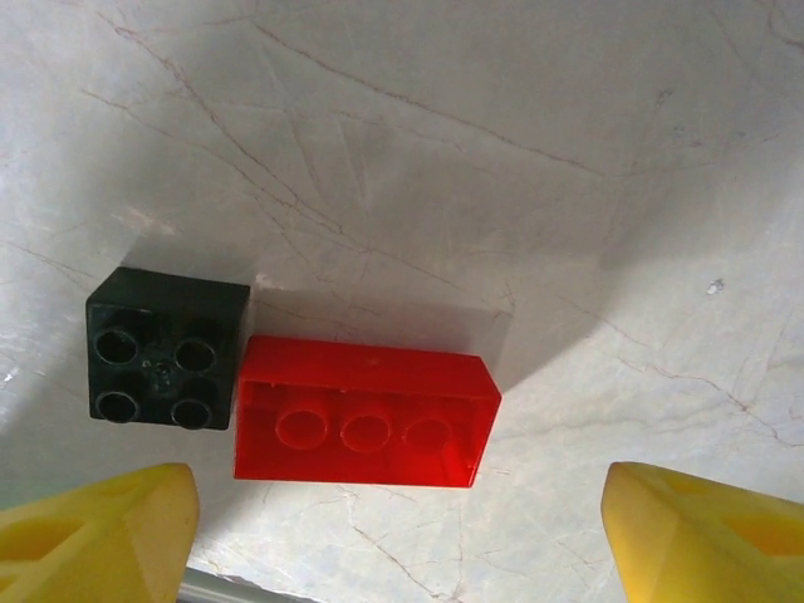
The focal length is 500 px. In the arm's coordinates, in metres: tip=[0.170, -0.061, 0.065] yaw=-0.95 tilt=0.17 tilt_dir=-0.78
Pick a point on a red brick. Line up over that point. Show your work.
Red brick: pixel (366, 416)
Where the gripper would land: (375, 390)
Error right in the image ≈ -0.003 m
Error up in the image ≈ -0.006 m
Image right, in the arm's axes = (cos(yaw), sin(yaw)) = (cos(-0.95), sin(-0.95)) = (0.582, -0.813)
Image up, in the arm's axes = (-sin(yaw), cos(yaw)) = (0.813, 0.582)
Move = error right × image right + error up × image up = -0.003 × (0.582, -0.813) + (-0.006) × (0.813, 0.582) = (-0.007, -0.001) m
Target = tip + move = (0.170, -0.061) + (-0.007, -0.001) = (0.163, -0.062) m
Length of the move = √((-0.007)² + (-0.001)²) = 0.007 m
Lined up before the move (within 0.02 m)? 0.007 < 0.02, so yes
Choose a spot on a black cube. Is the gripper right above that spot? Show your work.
Black cube: pixel (165, 351)
Where the gripper would land: (375, 390)
Error right in the image ≈ -0.048 m
Error up in the image ≈ 0.015 m
Image right, in the arm's axes = (cos(yaw), sin(yaw)) = (cos(-0.95), sin(-0.95)) = (0.582, -0.813)
Image up, in the arm's axes = (-sin(yaw), cos(yaw)) = (0.813, 0.582)
Move = error right × image right + error up × image up = -0.048 × (0.582, -0.813) + 0.015 × (0.813, 0.582) = (-0.016, 0.048) m
Target = tip + move = (0.170, -0.061) + (-0.016, 0.048) = (0.154, -0.013) m
Length of the move = √((-0.016)² + 0.048²) = 0.051 m
Lined up (within 0.02 m)? 0.051 ≥ 0.02, so no
